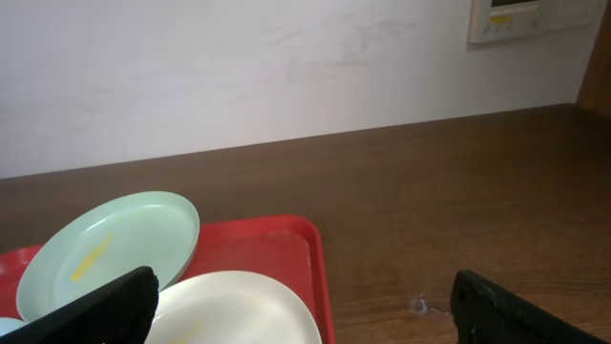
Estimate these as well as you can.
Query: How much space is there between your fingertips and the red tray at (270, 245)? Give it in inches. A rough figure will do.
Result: about 11 in
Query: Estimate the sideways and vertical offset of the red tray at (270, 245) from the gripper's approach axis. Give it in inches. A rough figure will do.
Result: 2 in to the left; 6 in down
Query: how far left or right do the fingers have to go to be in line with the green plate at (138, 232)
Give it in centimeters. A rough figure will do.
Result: 21 cm to the left
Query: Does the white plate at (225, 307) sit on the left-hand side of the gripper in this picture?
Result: yes
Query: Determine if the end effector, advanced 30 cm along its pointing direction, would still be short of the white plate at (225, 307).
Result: no
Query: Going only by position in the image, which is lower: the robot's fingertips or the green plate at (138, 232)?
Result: the robot's fingertips
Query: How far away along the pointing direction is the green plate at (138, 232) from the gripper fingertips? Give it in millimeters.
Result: about 247 mm
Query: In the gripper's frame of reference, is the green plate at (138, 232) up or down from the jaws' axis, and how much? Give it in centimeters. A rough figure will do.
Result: 16 cm down
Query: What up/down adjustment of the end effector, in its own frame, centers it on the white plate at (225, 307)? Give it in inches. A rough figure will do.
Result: 6 in down
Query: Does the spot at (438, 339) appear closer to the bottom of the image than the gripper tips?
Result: yes
